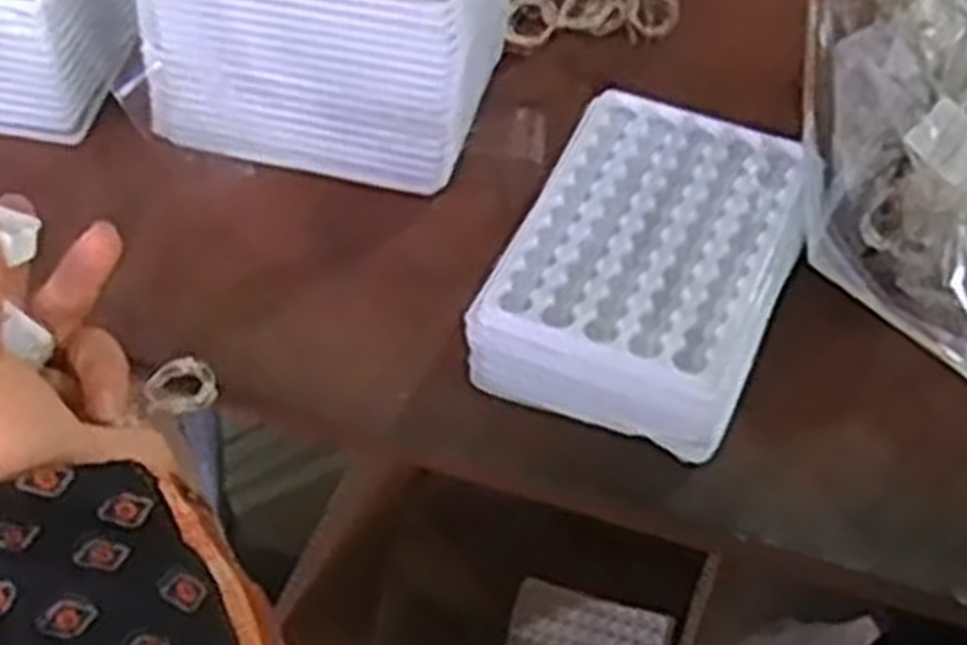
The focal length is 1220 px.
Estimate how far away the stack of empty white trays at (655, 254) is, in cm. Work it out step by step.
Edges: (704, 115), (577, 422)
Physical size ≈ 12.3 cm
Size in pixels = √((704 - 577)² + (422 - 115)²) = 332 px
Depth = focal length × physical size / size in pixels = 1220 × 12.3 / 332 = 45.2 cm
